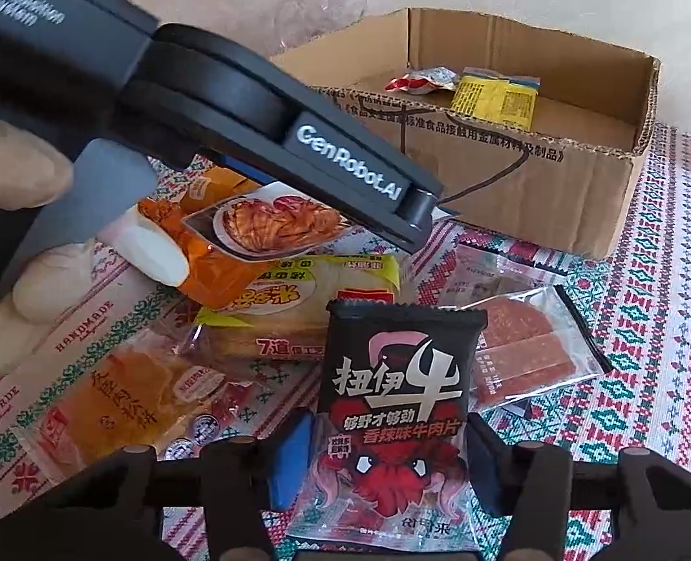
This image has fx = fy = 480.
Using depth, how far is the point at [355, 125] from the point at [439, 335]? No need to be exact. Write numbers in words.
Six centimetres.
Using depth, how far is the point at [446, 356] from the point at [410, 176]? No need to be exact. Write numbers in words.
Five centimetres.
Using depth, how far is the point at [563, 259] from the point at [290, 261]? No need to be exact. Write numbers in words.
Fourteen centimetres.
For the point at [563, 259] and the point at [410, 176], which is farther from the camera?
The point at [563, 259].
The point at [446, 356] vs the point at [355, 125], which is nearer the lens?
The point at [355, 125].
